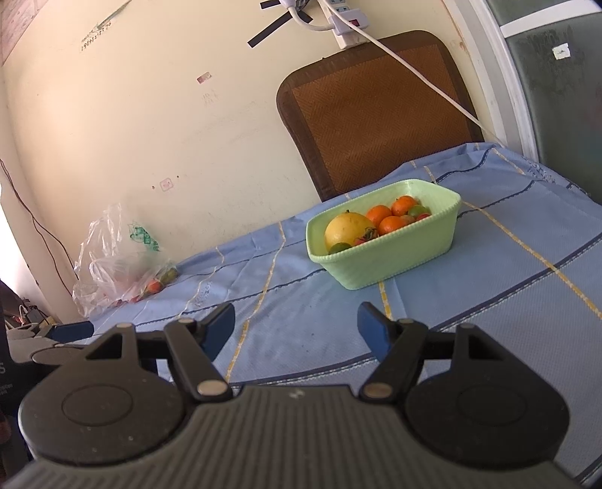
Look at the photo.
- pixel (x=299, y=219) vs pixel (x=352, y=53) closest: pixel (x=352, y=53)
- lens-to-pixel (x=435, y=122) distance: 19 in
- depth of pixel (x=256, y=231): 24 in
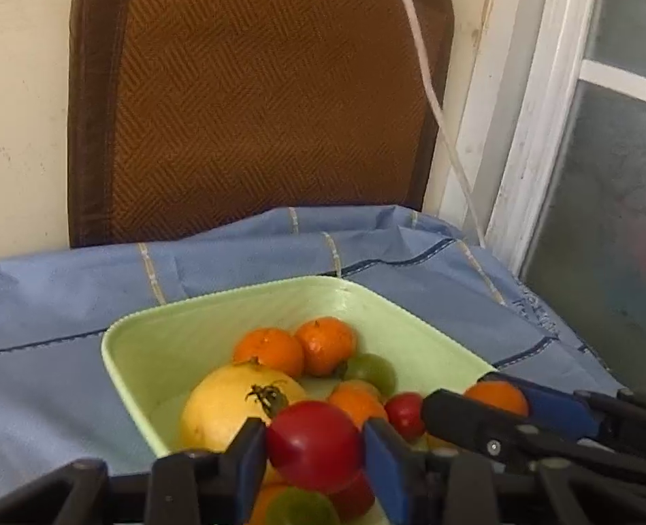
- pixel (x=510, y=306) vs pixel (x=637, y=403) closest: pixel (x=637, y=403)
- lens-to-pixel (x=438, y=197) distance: 24 in
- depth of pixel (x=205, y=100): 16 in
